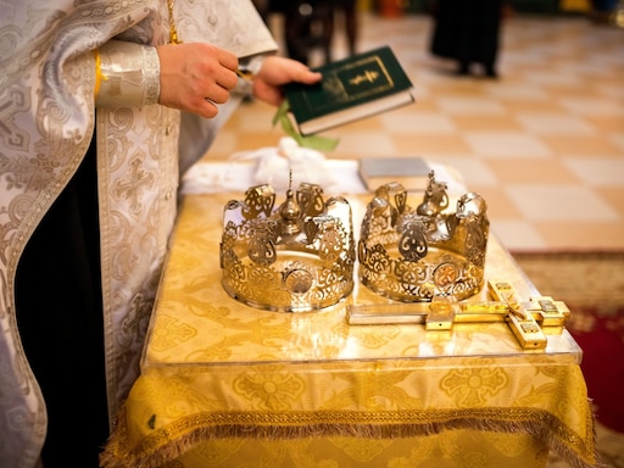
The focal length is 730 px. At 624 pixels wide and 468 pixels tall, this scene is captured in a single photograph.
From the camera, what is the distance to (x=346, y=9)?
5.17 m

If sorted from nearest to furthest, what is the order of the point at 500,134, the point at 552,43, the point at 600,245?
1. the point at 600,245
2. the point at 500,134
3. the point at 552,43

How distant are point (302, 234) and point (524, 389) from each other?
51 centimetres

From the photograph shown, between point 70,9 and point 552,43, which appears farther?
point 552,43

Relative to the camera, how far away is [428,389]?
109cm

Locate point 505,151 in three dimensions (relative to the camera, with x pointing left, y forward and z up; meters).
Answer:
(-1.03, 3.88, 0.44)

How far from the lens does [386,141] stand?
3.96 meters

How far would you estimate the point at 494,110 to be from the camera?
4654 millimetres

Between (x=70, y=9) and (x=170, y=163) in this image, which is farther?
(x=170, y=163)

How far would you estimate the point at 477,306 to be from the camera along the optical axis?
116 centimetres

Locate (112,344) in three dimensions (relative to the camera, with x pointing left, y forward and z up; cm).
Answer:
(36, 133, -20)

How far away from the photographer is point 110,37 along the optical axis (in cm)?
114

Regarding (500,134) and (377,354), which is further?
(500,134)

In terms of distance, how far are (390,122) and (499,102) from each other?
3.10 feet

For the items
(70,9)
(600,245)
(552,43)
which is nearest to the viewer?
(70,9)

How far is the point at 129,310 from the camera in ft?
4.42

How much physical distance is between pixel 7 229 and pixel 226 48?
62cm

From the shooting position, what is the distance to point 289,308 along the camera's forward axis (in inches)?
46.7

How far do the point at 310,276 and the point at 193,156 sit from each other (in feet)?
2.09

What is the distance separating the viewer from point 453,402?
1106 mm

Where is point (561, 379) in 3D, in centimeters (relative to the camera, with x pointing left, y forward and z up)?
(-37, 110, -22)

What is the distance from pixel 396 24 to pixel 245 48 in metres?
6.09

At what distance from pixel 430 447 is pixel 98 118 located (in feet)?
2.51
